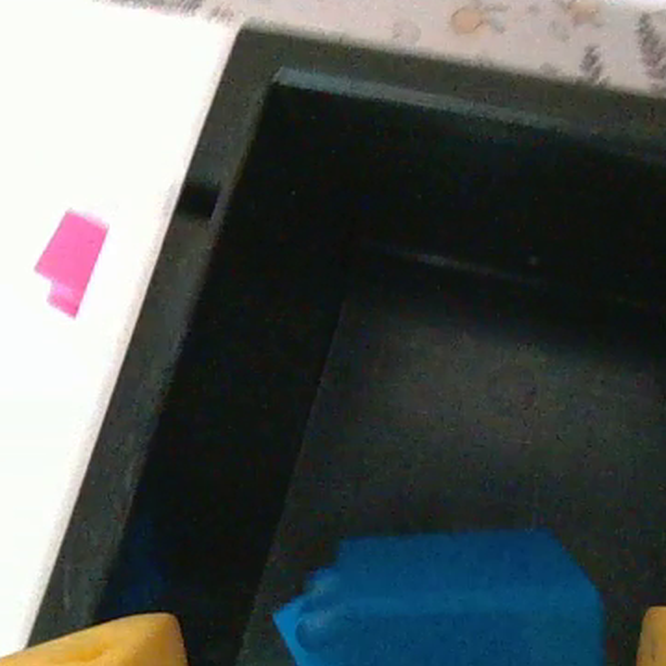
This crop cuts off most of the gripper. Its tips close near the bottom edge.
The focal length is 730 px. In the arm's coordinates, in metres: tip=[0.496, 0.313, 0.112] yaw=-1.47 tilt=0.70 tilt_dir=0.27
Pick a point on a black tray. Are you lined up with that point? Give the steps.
Black tray: pixel (548, 243)
Where the gripper would land if it went straight down: (440, 624)
Error right in the image ≈ 0.025 m
Error up in the image ≈ 0.078 m
Image right, in the arm's axes = (cos(yaw), sin(yaw)) = (cos(-1.47), sin(-1.47)) = (0.101, -0.995)
Image up, in the arm's axes = (-sin(yaw), cos(yaw)) = (0.995, 0.101)
Move = error right · image right + error up · image up = 0.025 · (0.101, -0.995) + 0.078 · (0.995, 0.101) = (0.080, -0.017) m
New position = tip + move = (0.496, 0.313) + (0.080, -0.017) = (0.576, 0.296) m
Distance to move = √(0.080² + (-0.017)²) = 0.082 m
Lined up (within 0.02 m)? 0.082 ≥ 0.02, so no
